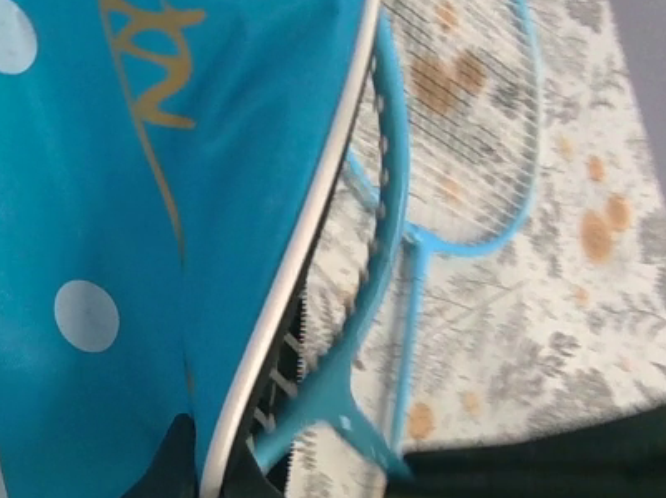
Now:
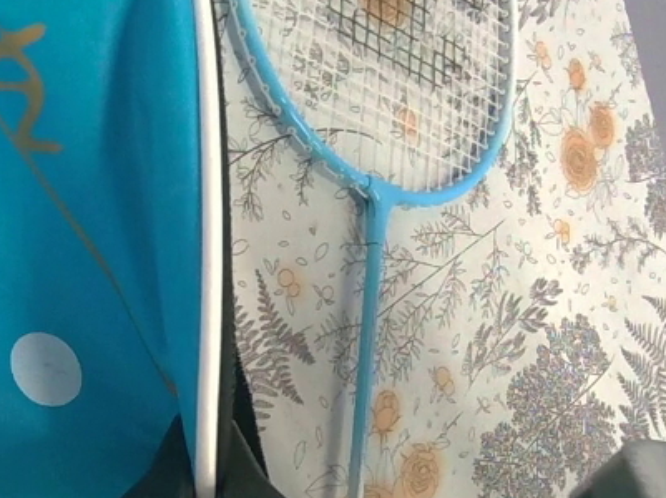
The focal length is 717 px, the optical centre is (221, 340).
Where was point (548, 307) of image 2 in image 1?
[566, 358]
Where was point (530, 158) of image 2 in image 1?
[552, 231]
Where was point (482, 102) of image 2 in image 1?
[512, 181]
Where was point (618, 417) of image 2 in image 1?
hidden
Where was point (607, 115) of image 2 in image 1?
[622, 204]
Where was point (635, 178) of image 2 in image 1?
[647, 260]
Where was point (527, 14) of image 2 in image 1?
[552, 115]
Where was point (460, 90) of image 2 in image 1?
[494, 169]
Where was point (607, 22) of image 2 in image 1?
[623, 129]
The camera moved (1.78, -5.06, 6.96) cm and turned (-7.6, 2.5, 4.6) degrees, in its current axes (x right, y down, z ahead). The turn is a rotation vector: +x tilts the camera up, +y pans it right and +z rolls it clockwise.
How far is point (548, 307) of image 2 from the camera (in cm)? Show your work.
In image 1: (566, 358)
Lens distortion: small
Without the rotation = (566, 358) rotated by (7.6, -2.5, -4.6) degrees = (527, 237)
Disparity in y = 237 − 307 = -70 px
Pixels from centre = 237 − 340 = -103 px
Depth = (focal length × move down − pixels from centre × move ahead) ÷ disparity = (717 × (-5.06) − (-103) × 6.96) ÷ (-70) = (-3628.02 − (-716.88)) ÷ (-70) = -2911.14 ÷ (-70) = 41.6 cm
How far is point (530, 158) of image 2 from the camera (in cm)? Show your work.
In image 1: (552, 231)
Lens distortion: small
Without the rotation = (552, 231) rotated by (7.6, -2.5, -4.6) degrees = (511, 109)
Disparity in y = 109 − 158 = -49 px
Pixels from centre = 109 − 340 = -231 px
Depth = (focal length × move down − pixels from centre × move ahead) ÷ disparity = (717 × (-5.06) − (-231) × 6.96) ÷ (-49) = (-3628.02 − (-1607.76)) ÷ (-49) = -2020.26 ÷ (-49) = 41.2 cm
